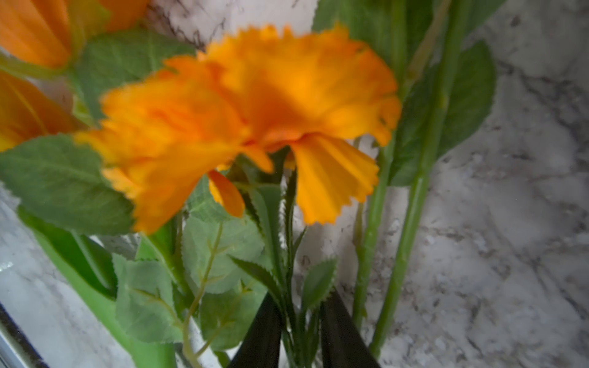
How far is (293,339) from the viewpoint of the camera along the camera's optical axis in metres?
0.08

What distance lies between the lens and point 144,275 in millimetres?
97

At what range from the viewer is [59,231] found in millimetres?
100

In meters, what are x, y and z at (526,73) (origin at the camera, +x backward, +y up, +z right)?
(-0.075, 0.037, 0.084)

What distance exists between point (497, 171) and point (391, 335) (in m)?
0.08

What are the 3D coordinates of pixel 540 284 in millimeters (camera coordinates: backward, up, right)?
(-85, -39, 101)

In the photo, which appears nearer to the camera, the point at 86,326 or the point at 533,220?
the point at 533,220

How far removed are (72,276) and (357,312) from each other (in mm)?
133

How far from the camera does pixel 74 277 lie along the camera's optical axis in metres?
0.10

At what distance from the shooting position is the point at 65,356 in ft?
0.44

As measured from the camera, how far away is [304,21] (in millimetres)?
82

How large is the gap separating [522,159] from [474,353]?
0.271 ft

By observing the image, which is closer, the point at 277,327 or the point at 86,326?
the point at 277,327

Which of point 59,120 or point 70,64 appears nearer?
point 70,64

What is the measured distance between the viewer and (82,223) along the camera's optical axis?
79mm

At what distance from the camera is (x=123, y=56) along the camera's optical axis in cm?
6.9

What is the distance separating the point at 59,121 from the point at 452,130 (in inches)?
6.20
